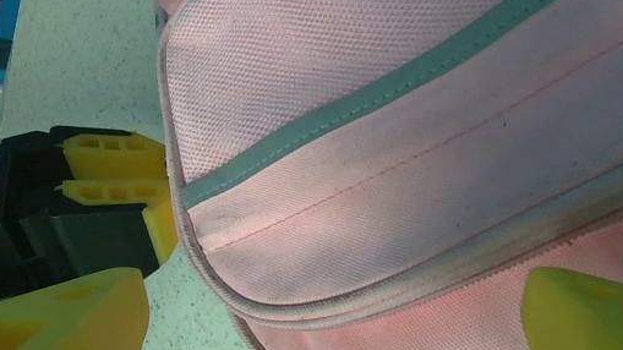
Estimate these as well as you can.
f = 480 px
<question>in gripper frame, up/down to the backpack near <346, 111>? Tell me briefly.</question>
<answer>You need 0.4 cm up.</answer>
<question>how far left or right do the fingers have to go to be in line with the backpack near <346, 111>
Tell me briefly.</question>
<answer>Roughly 0.5 cm to the right for the backpack near <346, 111>.</answer>
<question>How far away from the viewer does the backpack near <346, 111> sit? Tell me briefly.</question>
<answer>It's roughly 15.6 cm from the lens.</answer>
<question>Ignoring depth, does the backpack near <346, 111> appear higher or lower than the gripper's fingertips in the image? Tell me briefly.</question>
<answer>In the image, the backpack near <346, 111> appears higher than the gripper's fingertips.</answer>
